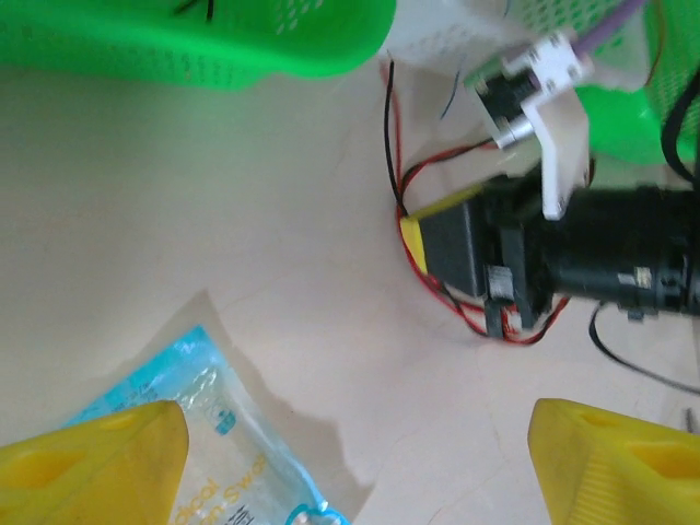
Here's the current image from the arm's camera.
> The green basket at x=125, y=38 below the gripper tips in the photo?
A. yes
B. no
B.
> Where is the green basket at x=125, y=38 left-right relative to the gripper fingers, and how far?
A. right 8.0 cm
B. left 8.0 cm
B.
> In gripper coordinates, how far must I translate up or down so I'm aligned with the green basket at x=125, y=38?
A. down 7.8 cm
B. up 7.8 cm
B.
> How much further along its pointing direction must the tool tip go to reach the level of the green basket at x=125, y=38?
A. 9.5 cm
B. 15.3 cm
A.
